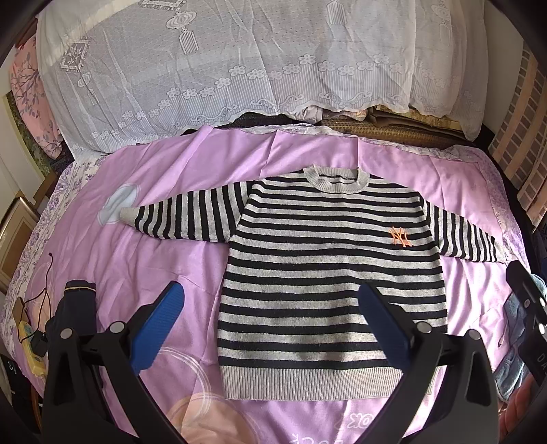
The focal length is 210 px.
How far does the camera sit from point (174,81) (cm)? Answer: 52.7
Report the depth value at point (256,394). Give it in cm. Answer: 22.7
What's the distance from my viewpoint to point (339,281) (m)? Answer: 0.323
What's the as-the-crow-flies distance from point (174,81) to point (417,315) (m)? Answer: 0.897
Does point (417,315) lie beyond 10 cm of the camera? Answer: Yes.
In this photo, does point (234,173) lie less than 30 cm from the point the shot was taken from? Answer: No.
